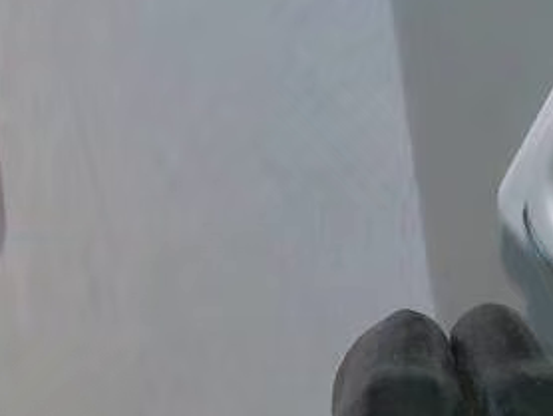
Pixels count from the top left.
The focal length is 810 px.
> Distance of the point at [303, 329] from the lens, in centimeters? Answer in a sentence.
The range from the camera to the point at [303, 329] is 22.4 cm.
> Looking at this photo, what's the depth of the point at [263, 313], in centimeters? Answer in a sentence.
In this image, the depth of the point at [263, 313] is roughly 24.4 cm.
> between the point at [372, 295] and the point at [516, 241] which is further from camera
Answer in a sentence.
In this photo, of the point at [372, 295] and the point at [516, 241], the more distant one is the point at [372, 295].
